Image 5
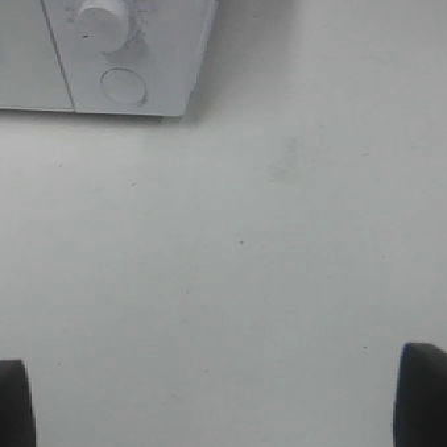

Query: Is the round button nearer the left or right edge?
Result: left
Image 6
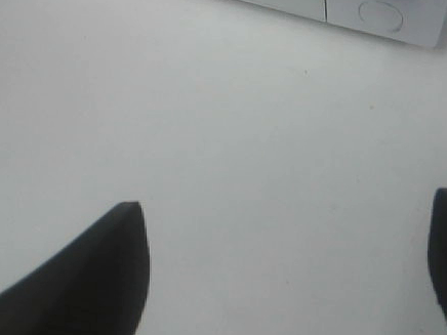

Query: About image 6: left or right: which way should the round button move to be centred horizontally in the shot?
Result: left
